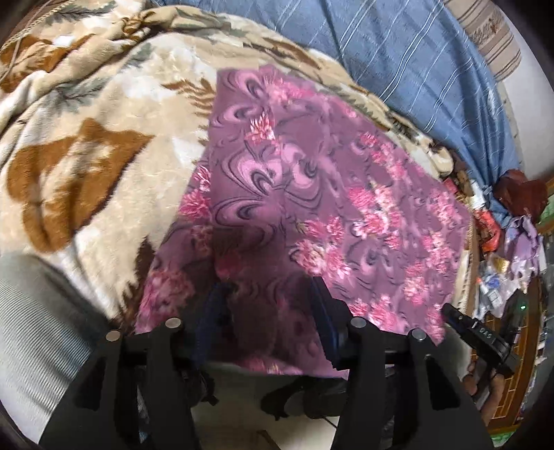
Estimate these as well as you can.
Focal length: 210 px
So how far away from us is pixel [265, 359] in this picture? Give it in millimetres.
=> I'd say 110 mm.
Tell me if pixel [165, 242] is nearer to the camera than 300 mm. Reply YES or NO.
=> YES
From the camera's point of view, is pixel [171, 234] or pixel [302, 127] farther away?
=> The farther one is pixel [302, 127].
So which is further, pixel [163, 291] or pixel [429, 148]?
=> Probably pixel [429, 148].
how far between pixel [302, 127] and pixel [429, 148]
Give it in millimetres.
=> approx 487 mm
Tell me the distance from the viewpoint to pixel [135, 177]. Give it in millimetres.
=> About 127 mm.
